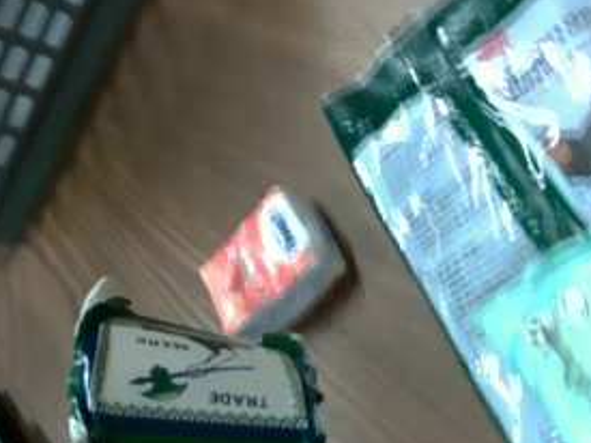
What distance separates pixel (557, 181) from the camera? The depth is 299 mm.
How far into the scene is pixel (473, 78), counting from the camera? Depth: 332 mm.
Which is the more faraway one, pixel (252, 1) or pixel (370, 168)? Farther: pixel (252, 1)
Please give distance of pixel (473, 78) from pixel (162, 272). Straight line: 237 mm.
Give me the direct distance from pixel (581, 302) to pixel (400, 61). About 162 mm.
